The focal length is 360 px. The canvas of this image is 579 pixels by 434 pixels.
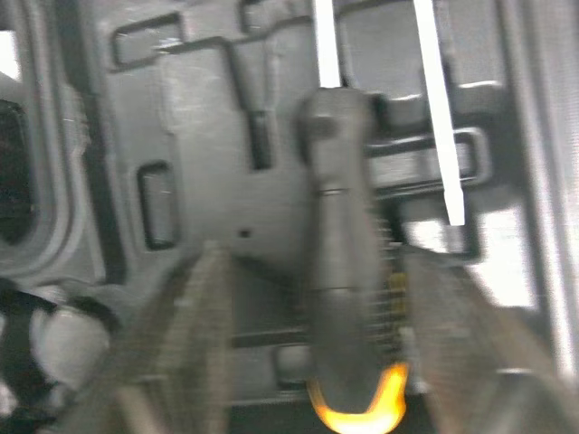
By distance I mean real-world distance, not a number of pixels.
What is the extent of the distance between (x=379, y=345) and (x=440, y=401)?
0.016m

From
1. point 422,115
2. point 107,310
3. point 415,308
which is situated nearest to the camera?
point 415,308

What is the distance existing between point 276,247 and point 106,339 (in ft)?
0.226

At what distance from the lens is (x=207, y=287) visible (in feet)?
0.253

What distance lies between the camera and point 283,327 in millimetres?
107

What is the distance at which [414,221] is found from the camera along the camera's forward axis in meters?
0.098

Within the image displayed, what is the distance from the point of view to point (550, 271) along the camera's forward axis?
0.089 meters

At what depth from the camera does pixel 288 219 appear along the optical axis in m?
0.105

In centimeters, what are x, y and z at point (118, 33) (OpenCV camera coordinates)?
(-6.2, -6.7, 12.8)

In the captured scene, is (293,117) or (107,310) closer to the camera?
(293,117)

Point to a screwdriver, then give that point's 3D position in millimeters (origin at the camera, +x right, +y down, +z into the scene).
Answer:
[340, 226], at (12, 2, 86)

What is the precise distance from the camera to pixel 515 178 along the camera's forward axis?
9.4 cm

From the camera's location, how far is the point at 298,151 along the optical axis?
4.13 inches

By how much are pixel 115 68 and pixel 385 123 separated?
9.7 cm

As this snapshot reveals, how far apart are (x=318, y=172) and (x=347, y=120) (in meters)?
0.015

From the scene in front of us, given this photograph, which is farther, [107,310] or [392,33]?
[107,310]

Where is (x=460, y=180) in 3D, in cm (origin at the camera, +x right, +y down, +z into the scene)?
(4.8, -1.0, 9.9)

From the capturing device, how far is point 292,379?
114 mm
